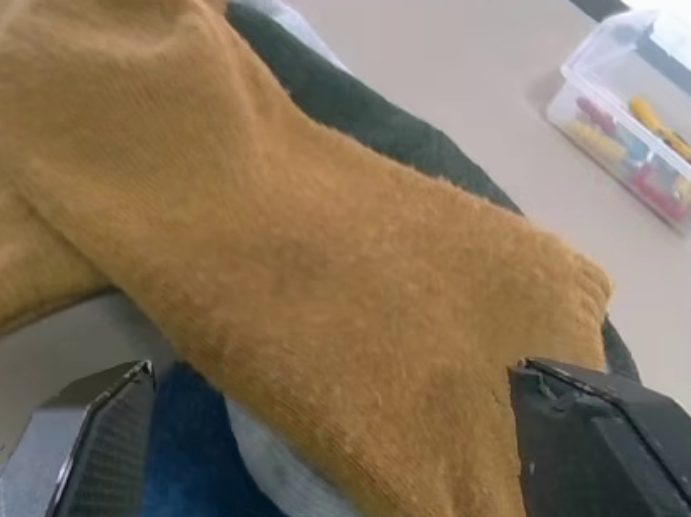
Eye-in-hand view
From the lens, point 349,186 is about 15.7 cm away.
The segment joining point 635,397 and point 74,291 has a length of 10.4 cm.
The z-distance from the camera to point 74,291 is 13.3 cm.
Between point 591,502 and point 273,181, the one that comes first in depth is point 591,502.
